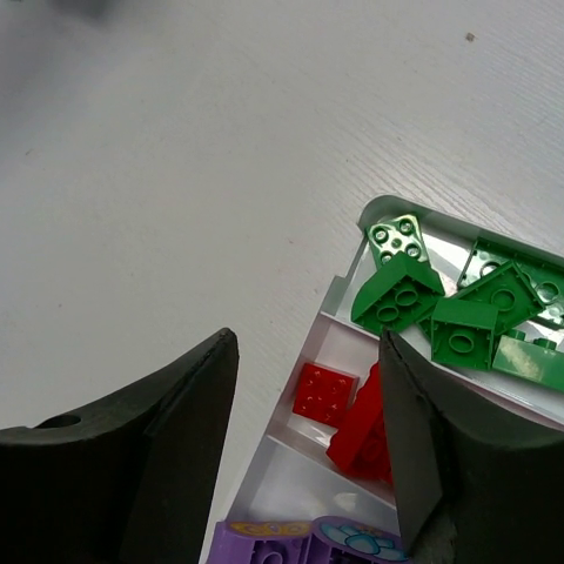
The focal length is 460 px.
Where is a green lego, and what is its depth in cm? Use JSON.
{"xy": [405, 287], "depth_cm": 25.9}
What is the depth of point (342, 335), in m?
0.300
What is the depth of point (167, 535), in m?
0.085
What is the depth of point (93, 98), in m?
0.389
